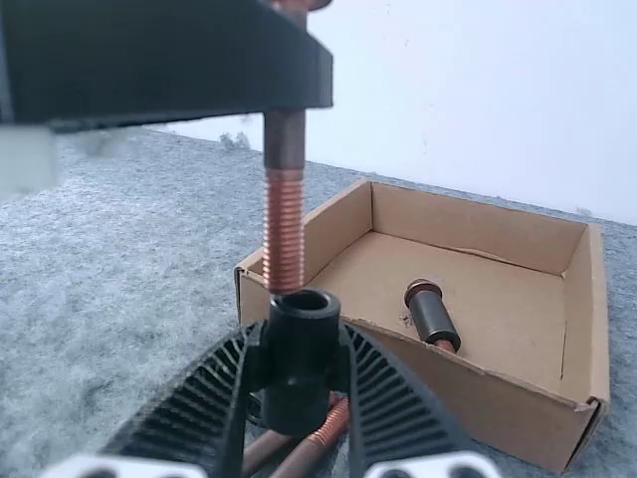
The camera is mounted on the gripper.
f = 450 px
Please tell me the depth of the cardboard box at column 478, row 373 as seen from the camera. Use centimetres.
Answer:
17.2
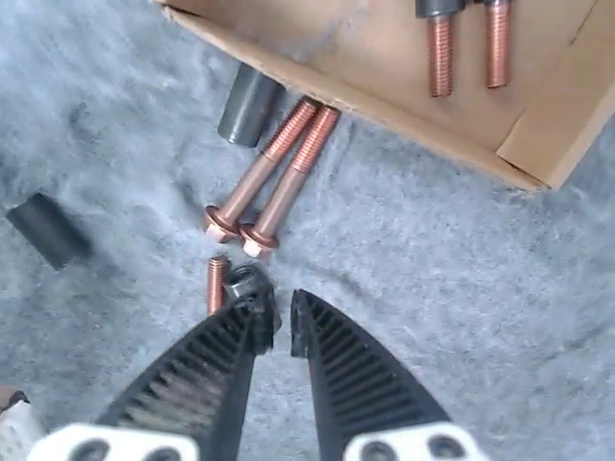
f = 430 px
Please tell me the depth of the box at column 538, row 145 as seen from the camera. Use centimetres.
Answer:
17.1
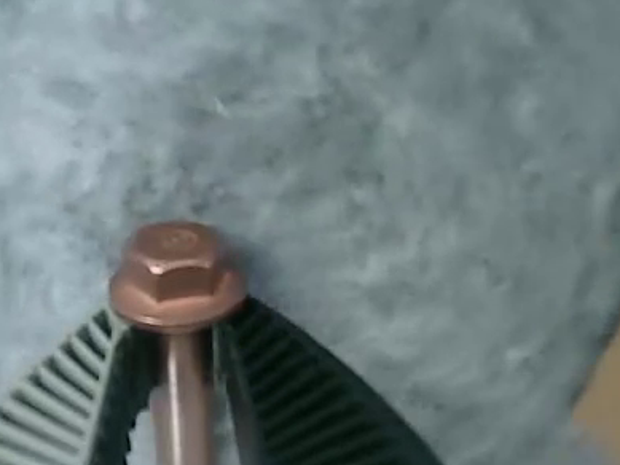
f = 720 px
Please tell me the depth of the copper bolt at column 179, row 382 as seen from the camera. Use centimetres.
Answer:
11.1
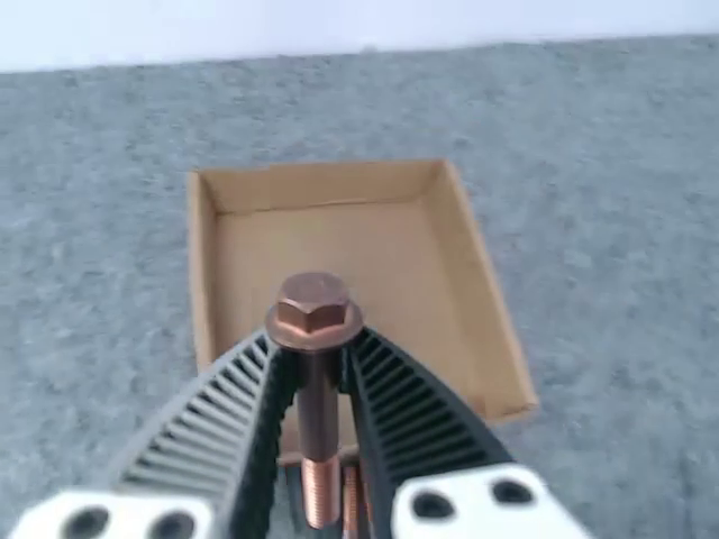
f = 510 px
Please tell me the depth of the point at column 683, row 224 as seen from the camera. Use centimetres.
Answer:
39.3
